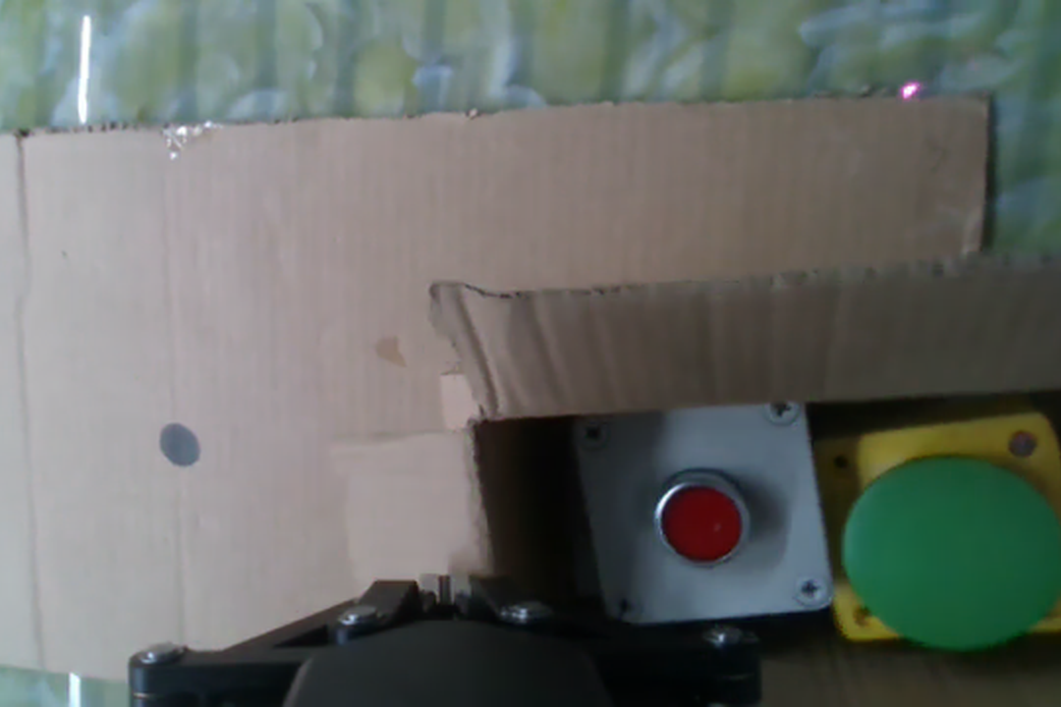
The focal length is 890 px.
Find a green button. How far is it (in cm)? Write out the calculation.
Pixel: (955, 543)
Edges: (954, 458), (954, 649)
Apparent size = 649 − 458 = 191 px
Real size ≈ 5.6 cm
Distance = focal length × real size / apparent size = 890 × 5.6 / 191 = 26.1 cm
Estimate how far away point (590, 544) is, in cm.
29.3
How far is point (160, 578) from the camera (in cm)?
44.1
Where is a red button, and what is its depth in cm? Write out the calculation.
Pixel: (702, 523)
Edges: (661, 524), (741, 524)
Apparent size = 741 − 661 = 80 px
Real size ≈ 2.3 cm
Distance = focal length × real size / apparent size = 890 × 2.3 / 80 = 25.6 cm
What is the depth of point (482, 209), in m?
0.371
